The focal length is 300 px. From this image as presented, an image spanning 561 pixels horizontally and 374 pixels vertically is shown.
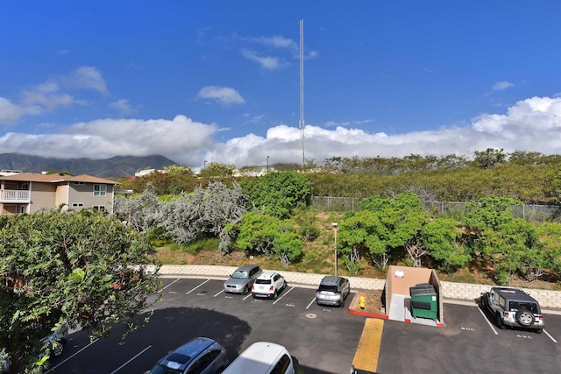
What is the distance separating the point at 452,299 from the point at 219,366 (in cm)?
1458

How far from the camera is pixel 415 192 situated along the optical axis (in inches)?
1374

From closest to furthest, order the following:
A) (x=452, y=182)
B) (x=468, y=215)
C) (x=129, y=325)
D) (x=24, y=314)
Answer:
(x=24, y=314), (x=129, y=325), (x=468, y=215), (x=452, y=182)

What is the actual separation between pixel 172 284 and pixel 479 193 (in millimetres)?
30964

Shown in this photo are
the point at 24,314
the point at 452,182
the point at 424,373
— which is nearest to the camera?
the point at 24,314

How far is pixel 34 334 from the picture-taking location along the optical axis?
244 inches

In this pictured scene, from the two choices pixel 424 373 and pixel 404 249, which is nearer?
pixel 424 373

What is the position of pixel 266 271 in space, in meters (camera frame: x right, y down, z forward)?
(-1.01, 6.26, 22.02)

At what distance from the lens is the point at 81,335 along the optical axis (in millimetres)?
12797

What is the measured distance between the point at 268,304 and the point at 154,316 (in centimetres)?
596

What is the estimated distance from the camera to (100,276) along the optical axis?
19.5 feet

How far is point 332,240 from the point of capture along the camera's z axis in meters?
25.5

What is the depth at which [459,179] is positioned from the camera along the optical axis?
109 feet

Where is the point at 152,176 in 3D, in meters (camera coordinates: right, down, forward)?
(-23.03, -1.90, 53.47)

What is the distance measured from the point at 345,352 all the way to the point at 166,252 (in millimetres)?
20473

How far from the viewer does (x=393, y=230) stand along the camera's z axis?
65.5ft

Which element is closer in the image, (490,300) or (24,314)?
(24,314)

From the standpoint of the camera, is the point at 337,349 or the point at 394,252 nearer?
the point at 337,349

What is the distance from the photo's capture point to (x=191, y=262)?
25.3m

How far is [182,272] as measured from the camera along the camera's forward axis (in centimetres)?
2305

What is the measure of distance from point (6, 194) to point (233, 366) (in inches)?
1285

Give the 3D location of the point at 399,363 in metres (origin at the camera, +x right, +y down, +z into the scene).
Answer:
(4.21, 6.28, 10.51)

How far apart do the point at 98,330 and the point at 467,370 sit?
11435 mm
